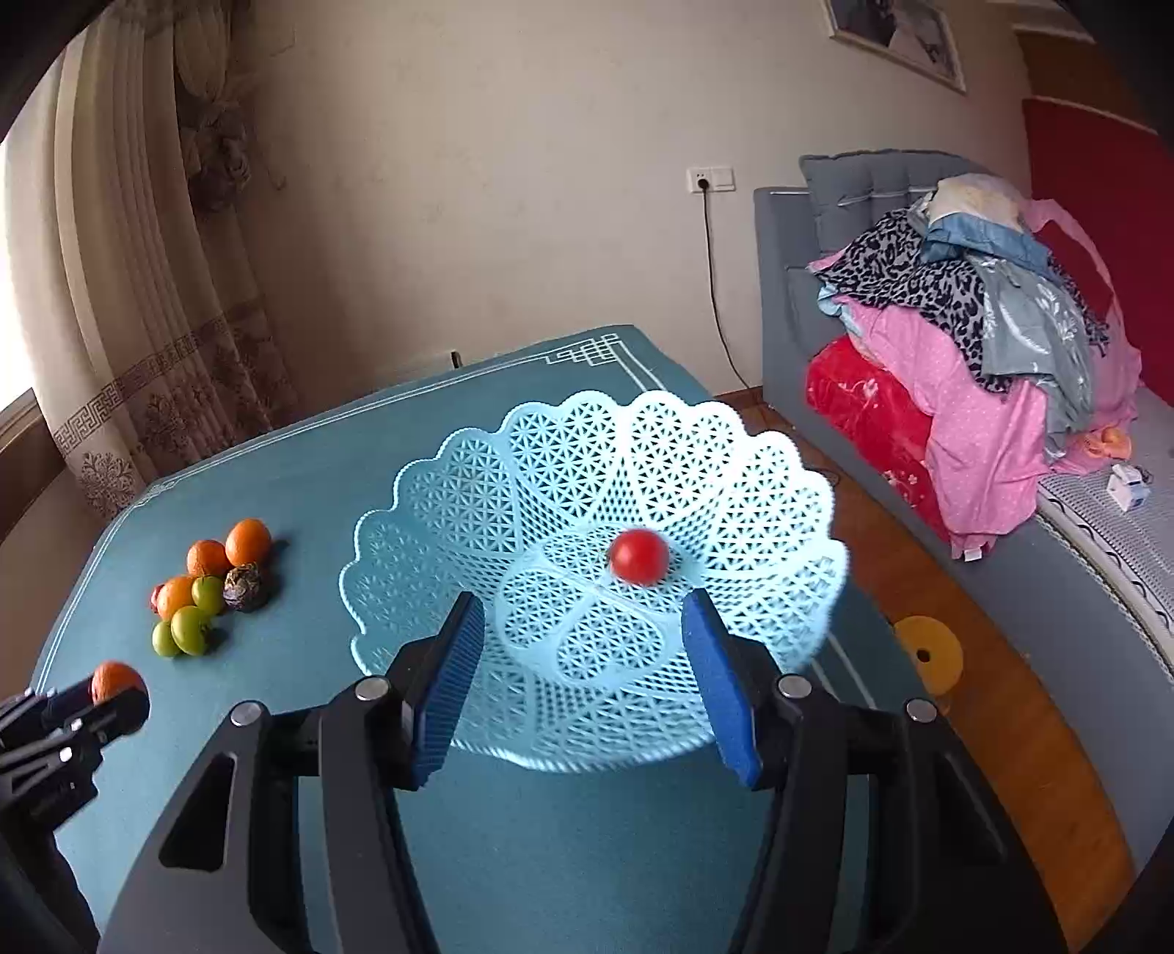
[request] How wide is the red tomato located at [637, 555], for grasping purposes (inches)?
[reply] 1.1 in.
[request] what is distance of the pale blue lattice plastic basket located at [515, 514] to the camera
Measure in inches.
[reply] 10.3 in.
